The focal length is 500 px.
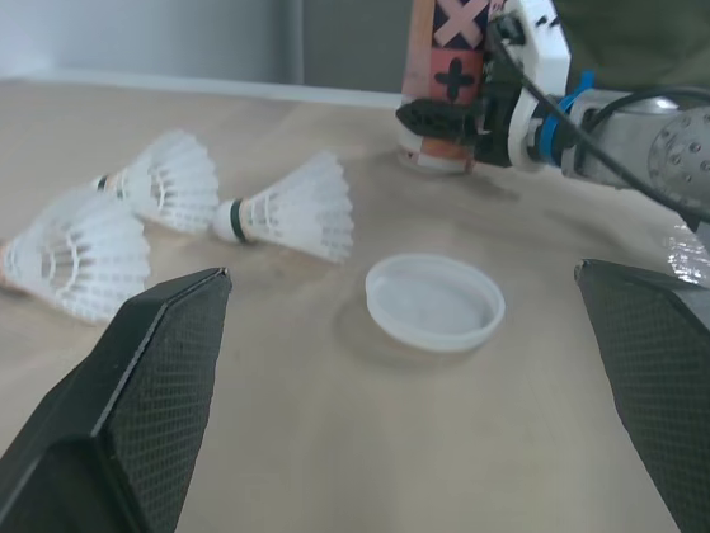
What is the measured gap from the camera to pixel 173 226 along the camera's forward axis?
309 mm

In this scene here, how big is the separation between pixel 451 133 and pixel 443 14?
87 millimetres

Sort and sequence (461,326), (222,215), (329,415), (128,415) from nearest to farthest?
(128,415)
(329,415)
(461,326)
(222,215)

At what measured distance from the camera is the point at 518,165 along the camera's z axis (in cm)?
37.0

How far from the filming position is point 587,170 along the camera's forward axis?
333mm

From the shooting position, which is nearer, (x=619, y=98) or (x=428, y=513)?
(x=428, y=513)

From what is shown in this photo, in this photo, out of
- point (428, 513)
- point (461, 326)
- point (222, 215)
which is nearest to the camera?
point (428, 513)

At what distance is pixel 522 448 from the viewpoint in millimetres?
187

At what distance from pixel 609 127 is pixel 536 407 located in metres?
0.203

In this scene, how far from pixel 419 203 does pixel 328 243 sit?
0.122m

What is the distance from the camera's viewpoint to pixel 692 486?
6.6 cm

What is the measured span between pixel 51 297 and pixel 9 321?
1.66 inches

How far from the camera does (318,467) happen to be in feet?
0.581

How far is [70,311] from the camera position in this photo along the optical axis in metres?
0.235

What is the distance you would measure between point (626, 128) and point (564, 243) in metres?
0.082

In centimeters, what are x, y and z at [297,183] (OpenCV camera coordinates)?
(-3.3, -4.8, 28.8)

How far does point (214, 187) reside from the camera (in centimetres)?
32.5

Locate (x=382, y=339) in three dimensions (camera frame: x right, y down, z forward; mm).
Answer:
(14, 36, 246)

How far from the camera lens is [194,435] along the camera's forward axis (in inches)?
3.12

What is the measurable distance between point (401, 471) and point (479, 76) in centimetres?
31.2

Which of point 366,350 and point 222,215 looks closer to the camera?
point 366,350

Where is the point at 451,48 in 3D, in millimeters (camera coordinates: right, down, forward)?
(73, -165, 376)

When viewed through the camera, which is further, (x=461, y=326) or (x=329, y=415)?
(x=461, y=326)
